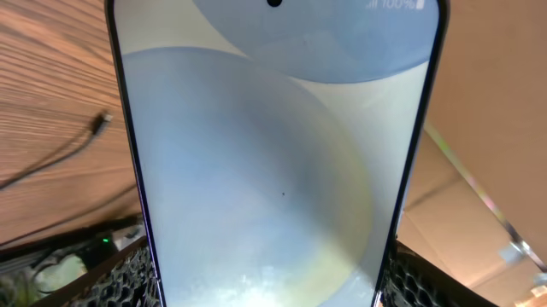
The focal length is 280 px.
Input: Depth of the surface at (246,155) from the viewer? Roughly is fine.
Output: approx. 76 millimetres
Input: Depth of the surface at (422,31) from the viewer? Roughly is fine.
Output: approx. 62 millimetres
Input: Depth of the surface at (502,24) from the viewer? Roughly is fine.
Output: approx. 382 millimetres
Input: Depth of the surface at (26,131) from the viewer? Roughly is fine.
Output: approx. 240 millimetres
